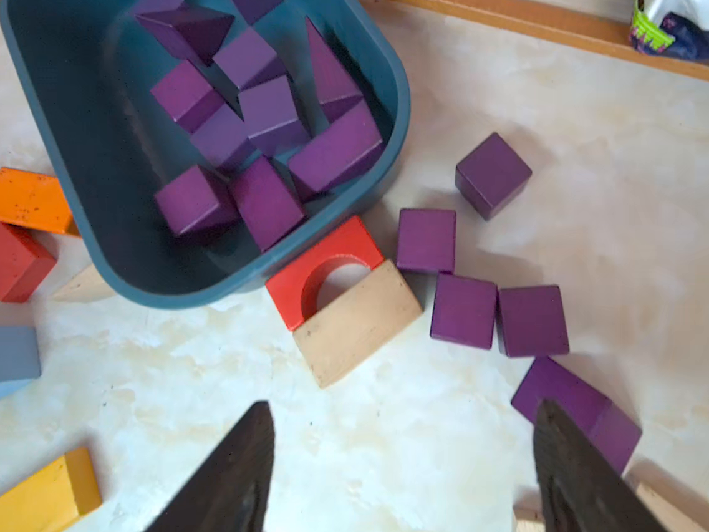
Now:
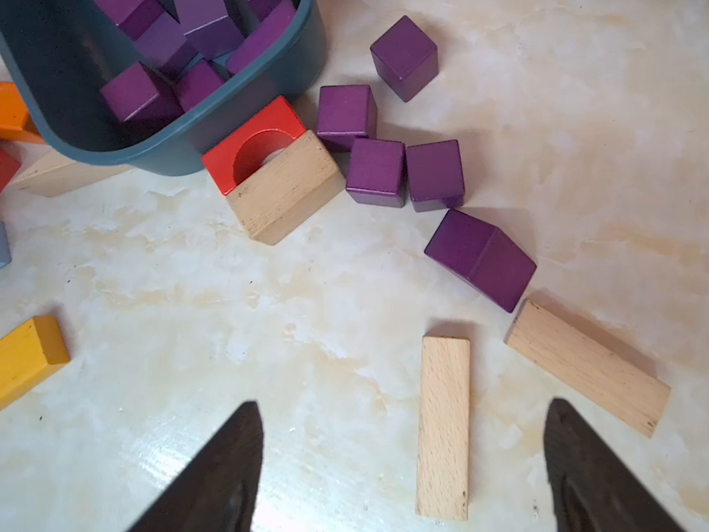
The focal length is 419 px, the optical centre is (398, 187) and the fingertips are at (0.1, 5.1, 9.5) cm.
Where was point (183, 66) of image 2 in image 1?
[240, 162]
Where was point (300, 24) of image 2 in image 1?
[393, 157]
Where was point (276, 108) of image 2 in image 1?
[349, 230]
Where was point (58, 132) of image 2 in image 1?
[111, 261]
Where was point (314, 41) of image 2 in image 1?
[396, 159]
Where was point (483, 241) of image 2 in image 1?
[593, 414]
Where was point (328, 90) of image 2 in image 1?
[410, 214]
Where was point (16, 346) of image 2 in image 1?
[44, 490]
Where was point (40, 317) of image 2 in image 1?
[72, 453]
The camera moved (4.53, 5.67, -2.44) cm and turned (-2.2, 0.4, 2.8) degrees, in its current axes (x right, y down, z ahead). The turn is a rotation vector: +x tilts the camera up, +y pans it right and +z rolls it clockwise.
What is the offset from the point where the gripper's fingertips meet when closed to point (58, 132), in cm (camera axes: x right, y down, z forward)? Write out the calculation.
Same point in image 1: (111, 261)
Lens distortion: small
With the camera's turn undone = (111, 261) rotated by (2.2, -0.4, -2.8) degrees = (112, 259)
Shift in y = 259 - 132 = 127 px
Pixels from centre = 259 - 187 = 72 px
Depth = (focal length * move down - pixels from centre * move ahead) / shift = (419 * 5.67 - 72 * (-2.44)) / 127 = (2375.73 - (-175.68)) / 127 = 2551.41 / 127 = 20.1 cm
Right of the camera ~ -16.3 cm
Down from the camera ~ -2.5 cm
Offset = (right, down, depth) - fingertips = (-16.3, -2.5, 20.1) - (0.1, 5.1, 9.5) = (-16.4, -7.6, 10.6) cm
Would closing now pinch that exact spot? no
